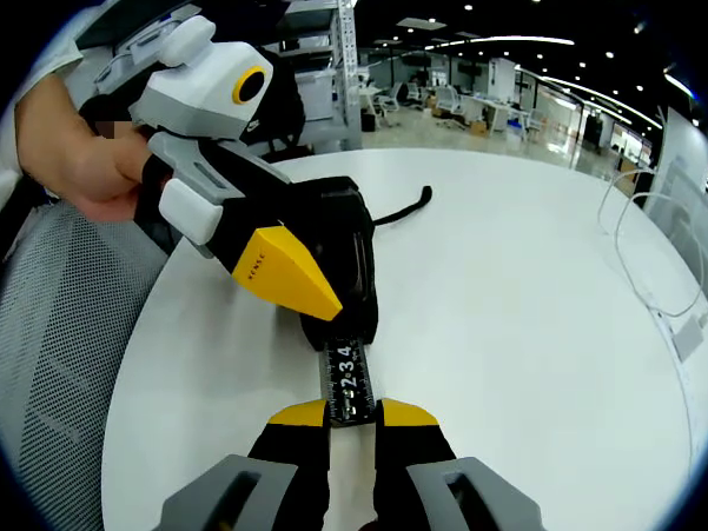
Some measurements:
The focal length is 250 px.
est. distance the surface at (x=191, y=327) to the surface at (x=177, y=183) (m) ... 0.14
depth margin the surface at (x=508, y=342) over the surface at (x=177, y=183) (m) ... 0.07
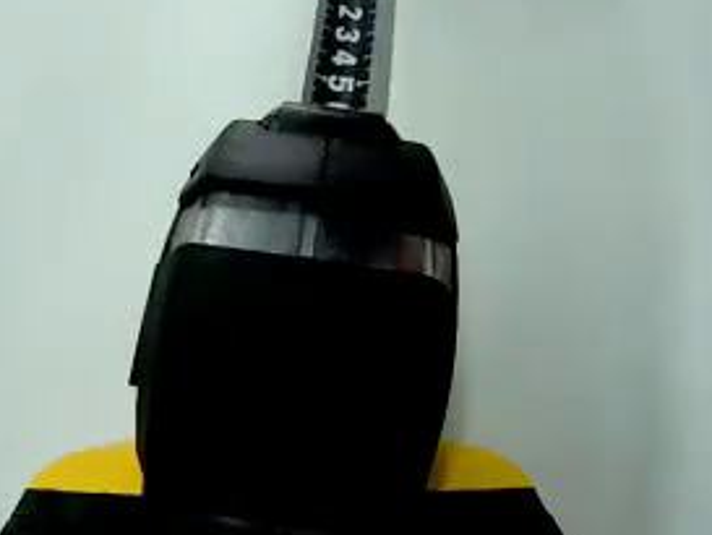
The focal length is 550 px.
est. distance the surface at (x=97, y=290) to the surface at (x=455, y=100) (m) ... 0.14
depth margin the surface at (x=455, y=100) over the surface at (x=97, y=290) (m) ... 0.03
